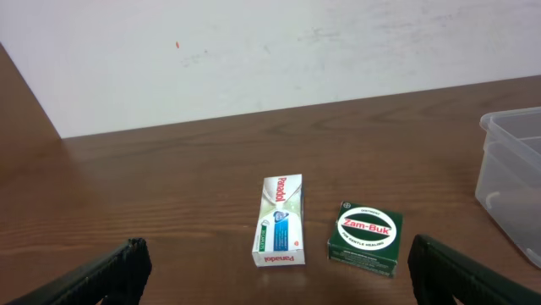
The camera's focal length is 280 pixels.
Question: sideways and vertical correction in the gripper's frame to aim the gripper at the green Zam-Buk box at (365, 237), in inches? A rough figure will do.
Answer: right: 4 inches, down: 5 inches

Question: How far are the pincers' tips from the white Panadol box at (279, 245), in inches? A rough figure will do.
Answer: 7 inches

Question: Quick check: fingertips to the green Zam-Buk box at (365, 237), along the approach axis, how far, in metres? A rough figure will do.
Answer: 0.13 metres

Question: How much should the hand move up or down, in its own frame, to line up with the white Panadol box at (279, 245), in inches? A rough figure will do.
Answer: down: 5 inches

